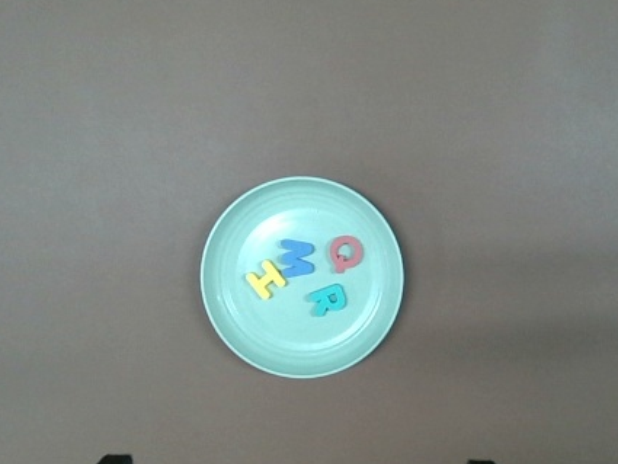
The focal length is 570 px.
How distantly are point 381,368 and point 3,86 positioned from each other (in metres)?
0.48

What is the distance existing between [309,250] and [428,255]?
0.12 meters

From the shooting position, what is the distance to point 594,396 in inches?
22.39

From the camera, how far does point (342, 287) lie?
56.9 cm

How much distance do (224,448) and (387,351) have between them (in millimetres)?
202

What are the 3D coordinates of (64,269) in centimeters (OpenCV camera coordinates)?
(-25.1, 4.0, 58.9)

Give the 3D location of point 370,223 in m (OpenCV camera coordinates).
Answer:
(0.061, -0.008, 0.559)

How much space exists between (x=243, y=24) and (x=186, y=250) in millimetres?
231

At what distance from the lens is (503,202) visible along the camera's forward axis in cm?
56.6

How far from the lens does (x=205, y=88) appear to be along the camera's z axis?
0.58 m

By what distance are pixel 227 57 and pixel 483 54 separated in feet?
0.83

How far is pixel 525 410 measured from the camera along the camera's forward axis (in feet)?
1.88

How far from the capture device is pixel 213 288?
0.56 m

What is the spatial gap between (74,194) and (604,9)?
55.9 centimetres

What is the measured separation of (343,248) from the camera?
568mm

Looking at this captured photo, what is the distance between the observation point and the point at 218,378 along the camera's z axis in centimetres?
58.6

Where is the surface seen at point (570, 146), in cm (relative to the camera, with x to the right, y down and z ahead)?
(26.4, -8.6, 56.1)

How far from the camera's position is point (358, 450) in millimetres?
582
